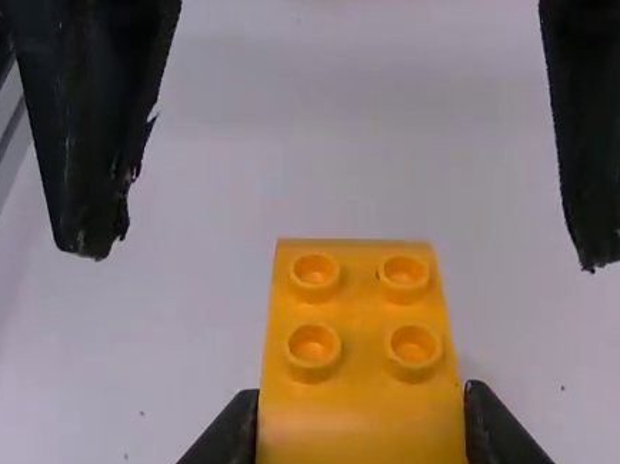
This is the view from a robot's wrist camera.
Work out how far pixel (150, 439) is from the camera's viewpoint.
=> about 28.1 cm
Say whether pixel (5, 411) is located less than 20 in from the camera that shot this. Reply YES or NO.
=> YES
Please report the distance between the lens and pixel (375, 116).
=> about 36.5 cm
